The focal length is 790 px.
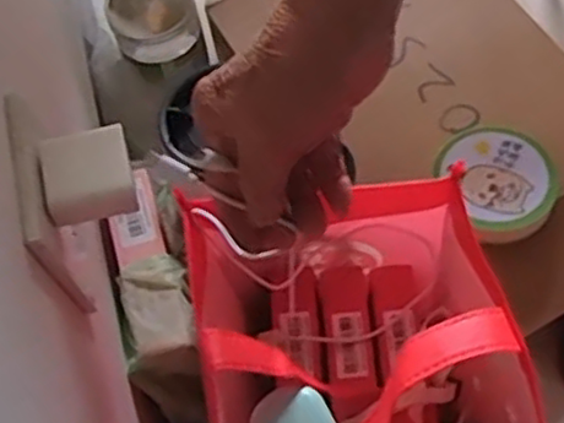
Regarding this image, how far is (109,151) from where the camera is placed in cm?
38.2

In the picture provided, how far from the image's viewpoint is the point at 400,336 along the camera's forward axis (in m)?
0.528

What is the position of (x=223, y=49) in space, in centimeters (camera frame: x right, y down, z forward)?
(-5.9, -16.5, 80.6)

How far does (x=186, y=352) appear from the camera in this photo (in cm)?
48.7

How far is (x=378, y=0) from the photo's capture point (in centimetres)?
30.2

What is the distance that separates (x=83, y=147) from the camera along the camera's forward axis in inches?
15.19

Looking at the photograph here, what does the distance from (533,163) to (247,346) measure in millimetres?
321

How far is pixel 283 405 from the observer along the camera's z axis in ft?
1.408

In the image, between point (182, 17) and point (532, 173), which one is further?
point (182, 17)

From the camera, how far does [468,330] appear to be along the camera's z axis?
1.261 feet

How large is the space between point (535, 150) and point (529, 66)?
0.340ft

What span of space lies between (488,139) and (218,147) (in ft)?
1.187

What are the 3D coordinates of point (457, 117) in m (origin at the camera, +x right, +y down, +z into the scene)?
(0.155, -0.083, 0.693)

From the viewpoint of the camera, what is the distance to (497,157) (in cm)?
63.3

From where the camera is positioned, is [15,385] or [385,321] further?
[15,385]

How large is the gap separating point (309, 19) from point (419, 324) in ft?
0.937

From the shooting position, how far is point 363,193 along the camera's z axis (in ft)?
1.436

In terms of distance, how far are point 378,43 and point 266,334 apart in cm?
27.3

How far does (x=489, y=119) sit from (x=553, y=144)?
0.191 feet

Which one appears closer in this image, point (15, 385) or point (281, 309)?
point (281, 309)

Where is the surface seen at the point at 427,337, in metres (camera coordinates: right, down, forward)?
(0.071, 0.062, 0.387)

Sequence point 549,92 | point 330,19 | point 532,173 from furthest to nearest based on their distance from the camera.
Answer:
1. point 549,92
2. point 532,173
3. point 330,19

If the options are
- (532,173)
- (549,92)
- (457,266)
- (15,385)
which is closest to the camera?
(457,266)
